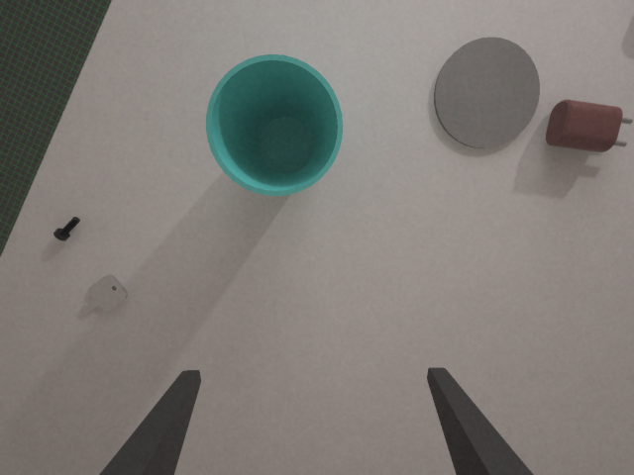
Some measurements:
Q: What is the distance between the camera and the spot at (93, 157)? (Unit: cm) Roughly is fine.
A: 31 cm
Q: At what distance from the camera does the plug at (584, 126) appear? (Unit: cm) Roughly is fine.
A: 29 cm
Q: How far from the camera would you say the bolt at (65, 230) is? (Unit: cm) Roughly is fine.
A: 31 cm
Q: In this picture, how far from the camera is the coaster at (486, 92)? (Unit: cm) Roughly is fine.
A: 30 cm
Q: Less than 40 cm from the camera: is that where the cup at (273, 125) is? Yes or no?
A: yes
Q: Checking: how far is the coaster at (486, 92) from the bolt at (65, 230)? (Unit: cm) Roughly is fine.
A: 38 cm
